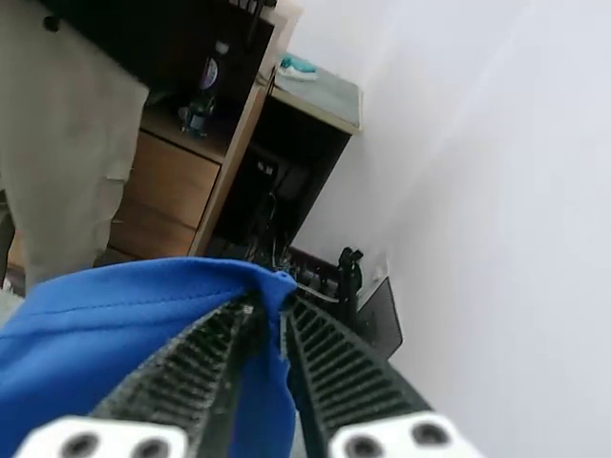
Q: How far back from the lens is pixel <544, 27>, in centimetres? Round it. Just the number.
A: 74
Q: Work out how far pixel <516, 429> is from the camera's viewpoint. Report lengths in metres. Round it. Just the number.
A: 0.58
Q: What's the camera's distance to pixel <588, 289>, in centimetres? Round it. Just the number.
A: 53
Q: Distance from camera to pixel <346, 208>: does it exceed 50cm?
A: Yes
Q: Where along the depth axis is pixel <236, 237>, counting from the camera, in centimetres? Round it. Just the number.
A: 115
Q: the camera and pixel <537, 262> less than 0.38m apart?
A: No
